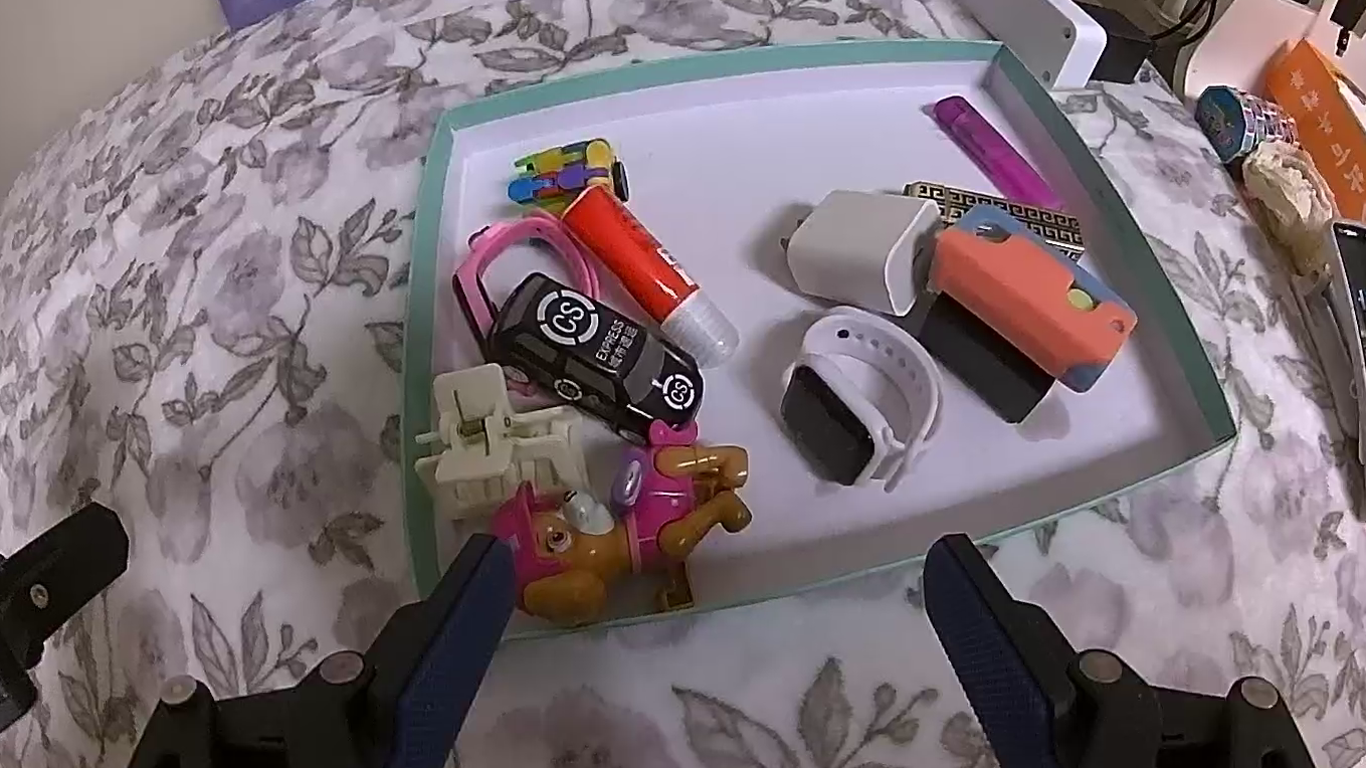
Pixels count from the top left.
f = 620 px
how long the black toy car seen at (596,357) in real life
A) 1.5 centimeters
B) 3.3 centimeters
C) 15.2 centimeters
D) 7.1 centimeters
D) 7.1 centimeters
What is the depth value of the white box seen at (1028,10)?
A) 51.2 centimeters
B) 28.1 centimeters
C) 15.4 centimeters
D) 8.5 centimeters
B) 28.1 centimeters
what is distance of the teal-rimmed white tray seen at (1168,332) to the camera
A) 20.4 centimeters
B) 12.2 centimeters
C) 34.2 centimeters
A) 20.4 centimeters
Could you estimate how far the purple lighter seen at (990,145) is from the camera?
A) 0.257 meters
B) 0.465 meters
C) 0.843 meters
A) 0.257 meters
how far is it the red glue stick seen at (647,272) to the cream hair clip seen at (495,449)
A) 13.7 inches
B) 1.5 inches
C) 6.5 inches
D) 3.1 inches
D) 3.1 inches
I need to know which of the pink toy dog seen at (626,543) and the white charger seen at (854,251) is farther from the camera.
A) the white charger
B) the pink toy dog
A) the white charger
